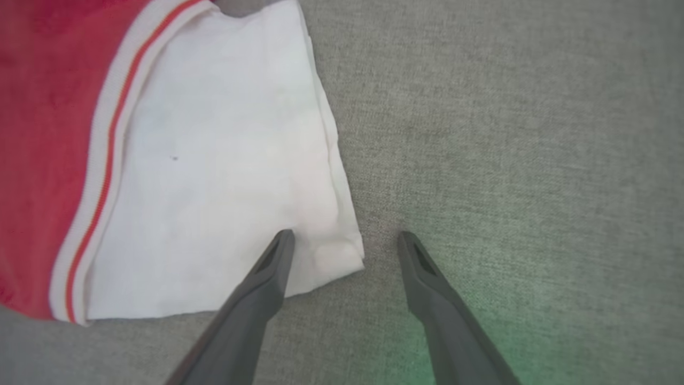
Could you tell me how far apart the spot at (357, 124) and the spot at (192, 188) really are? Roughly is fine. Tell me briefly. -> Approximately 7 cm.
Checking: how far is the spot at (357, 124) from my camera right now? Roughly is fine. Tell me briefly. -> Maybe 11 cm.
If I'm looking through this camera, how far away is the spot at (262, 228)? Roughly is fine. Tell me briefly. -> 10 cm or so.
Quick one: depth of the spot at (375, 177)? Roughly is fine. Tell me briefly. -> Depth: 11 cm.
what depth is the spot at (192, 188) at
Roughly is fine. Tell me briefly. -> Close to 11 cm.
